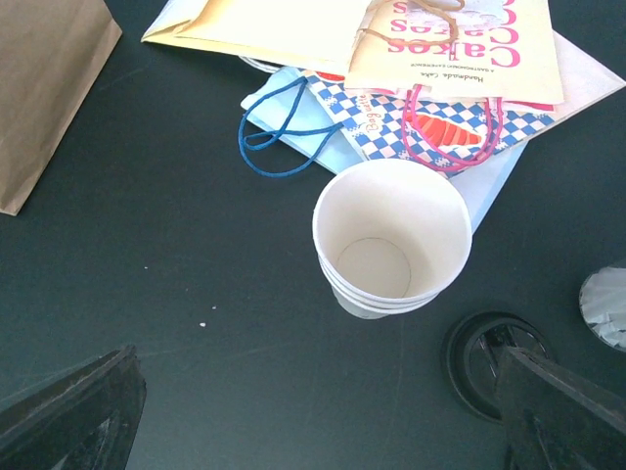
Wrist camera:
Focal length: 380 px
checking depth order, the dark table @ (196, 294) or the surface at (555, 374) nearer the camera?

The surface at (555, 374)

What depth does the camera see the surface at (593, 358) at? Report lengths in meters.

About 0.319m

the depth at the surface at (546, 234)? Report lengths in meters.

About 0.360m

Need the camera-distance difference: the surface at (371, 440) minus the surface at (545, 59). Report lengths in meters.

About -0.081m

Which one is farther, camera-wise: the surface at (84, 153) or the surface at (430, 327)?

The surface at (84, 153)

